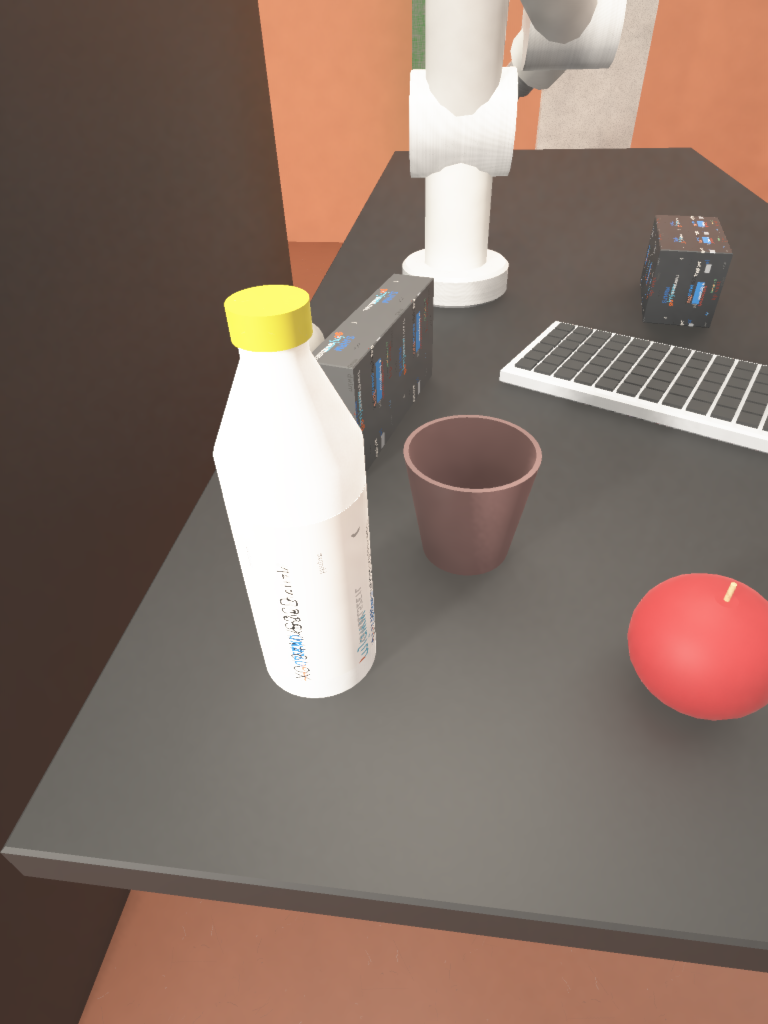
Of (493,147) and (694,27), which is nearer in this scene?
(493,147)

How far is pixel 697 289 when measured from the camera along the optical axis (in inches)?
25.09

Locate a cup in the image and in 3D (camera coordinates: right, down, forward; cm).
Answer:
(470, 462), at (5.7, -3.3, 40.5)

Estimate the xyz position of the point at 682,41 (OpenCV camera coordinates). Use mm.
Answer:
(1376, -2169, 2835)

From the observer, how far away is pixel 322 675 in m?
0.311

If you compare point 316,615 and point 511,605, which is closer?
point 316,615

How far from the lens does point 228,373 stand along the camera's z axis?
4.223 ft

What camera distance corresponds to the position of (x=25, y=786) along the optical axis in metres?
0.725

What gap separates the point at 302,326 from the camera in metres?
0.217

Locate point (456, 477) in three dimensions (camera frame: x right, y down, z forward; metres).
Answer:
(0.048, -0.023, 0.410)

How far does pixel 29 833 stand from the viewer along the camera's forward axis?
274mm

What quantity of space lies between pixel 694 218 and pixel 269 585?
2.292ft

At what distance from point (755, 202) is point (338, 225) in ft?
9.586

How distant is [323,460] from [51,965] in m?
0.919

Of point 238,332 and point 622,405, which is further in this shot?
point 622,405

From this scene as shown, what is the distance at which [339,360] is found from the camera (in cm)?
41.5

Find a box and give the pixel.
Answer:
(382,357)

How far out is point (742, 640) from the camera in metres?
0.269

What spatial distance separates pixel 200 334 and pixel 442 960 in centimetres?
110.3
